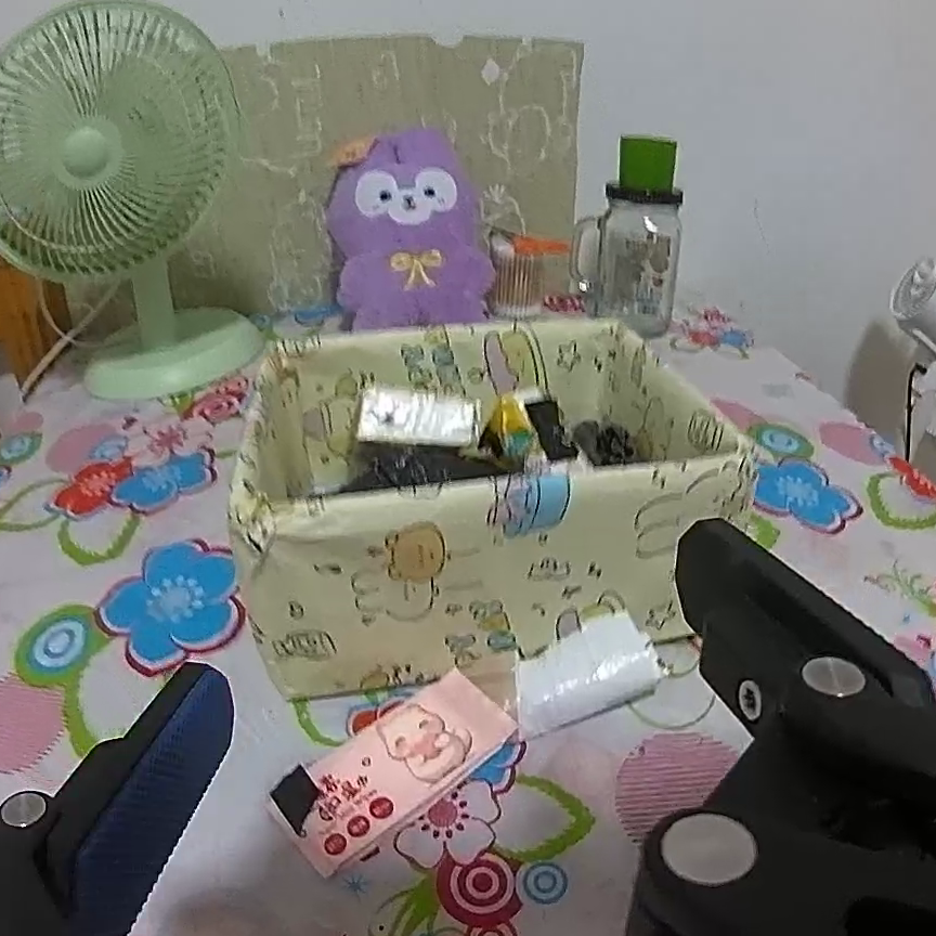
(1) Suppose a tracker confused the two and placed the cartoon animal at the white pack's location. In the image, is its error toward the left or right?
Solution: Right
(2) If the arm is centered on the white pack and needs to be centered on the cartoon animal, does it move left or right in the camera view?
Solution: Left
(3) If the rule is 'grab the white pack unless it is farther from the camera than the cartoon animal', should the white pack be grabbed?
Solution: Yes
(4) If two balls were rolled at equal speed straight from the camera, one to the white pack and one to the cartoon animal, which object would be hit first, the white pack or the cartoon animal?
Solution: The white pack
